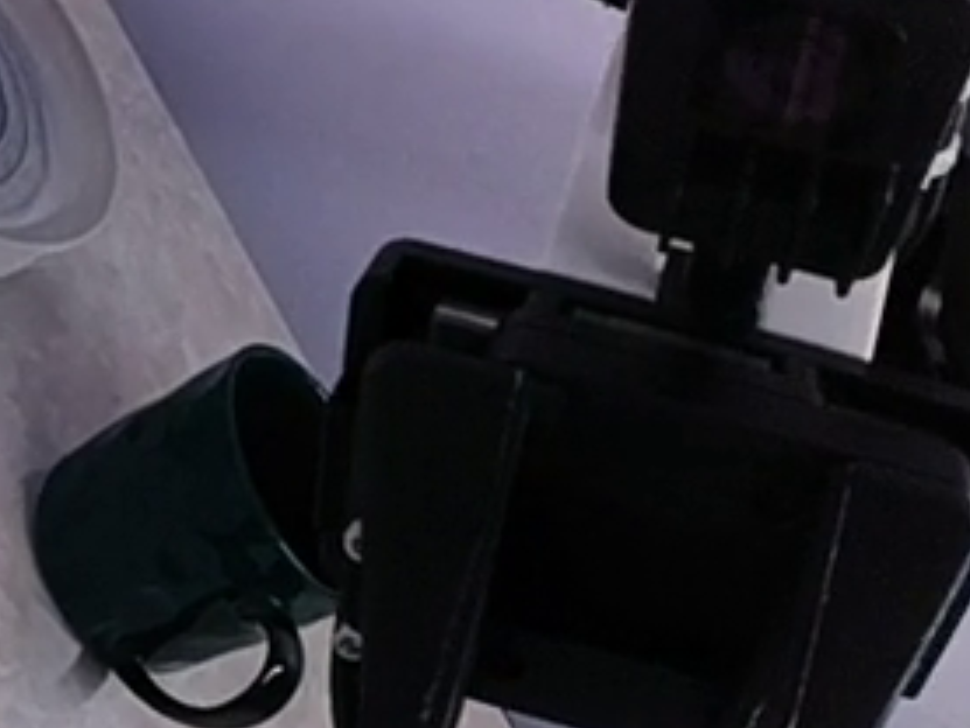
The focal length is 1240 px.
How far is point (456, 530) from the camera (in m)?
0.143
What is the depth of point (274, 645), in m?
0.354
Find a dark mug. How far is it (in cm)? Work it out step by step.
Position in the image: (180, 512)
Opposite edges: (138, 410), (297, 682)
Span in pixels = sqrt((297 - 138)^2 + (682 - 410)^2) = 315 px
Physical span: about 9.8 cm
Depth = focal length * physical span / span in pixels = 1240 * 9.8 / 315 = 38.6 cm
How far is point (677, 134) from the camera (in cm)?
13.0
